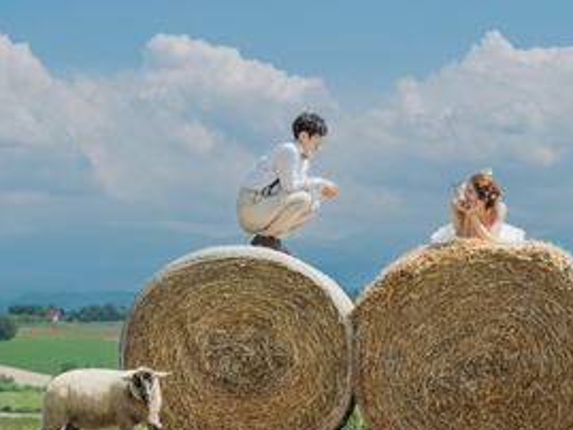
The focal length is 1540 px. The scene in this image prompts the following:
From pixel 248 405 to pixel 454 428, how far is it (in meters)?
1.81

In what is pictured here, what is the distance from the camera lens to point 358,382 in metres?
13.4

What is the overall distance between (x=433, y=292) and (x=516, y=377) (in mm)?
1012

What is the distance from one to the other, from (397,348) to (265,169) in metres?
2.05

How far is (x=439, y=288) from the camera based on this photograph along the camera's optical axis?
1317 centimetres

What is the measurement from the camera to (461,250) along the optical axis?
13224mm

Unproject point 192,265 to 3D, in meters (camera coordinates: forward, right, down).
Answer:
(13.55, -0.81, 0.43)

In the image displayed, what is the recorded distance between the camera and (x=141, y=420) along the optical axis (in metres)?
12.4

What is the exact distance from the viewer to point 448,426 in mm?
13252

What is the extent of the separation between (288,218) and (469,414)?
7.83 ft

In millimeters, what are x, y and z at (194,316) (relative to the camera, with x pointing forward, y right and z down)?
(13532, -788, 875)

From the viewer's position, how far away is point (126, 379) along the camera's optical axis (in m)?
12.4

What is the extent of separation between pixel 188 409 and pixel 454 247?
2709mm

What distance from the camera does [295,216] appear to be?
45.7ft

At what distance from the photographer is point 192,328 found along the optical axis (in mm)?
13538

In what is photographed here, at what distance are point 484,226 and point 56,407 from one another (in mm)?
4078

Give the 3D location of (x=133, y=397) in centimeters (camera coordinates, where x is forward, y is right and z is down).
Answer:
(1233, -120, 143)

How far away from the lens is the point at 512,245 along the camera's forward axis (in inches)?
518
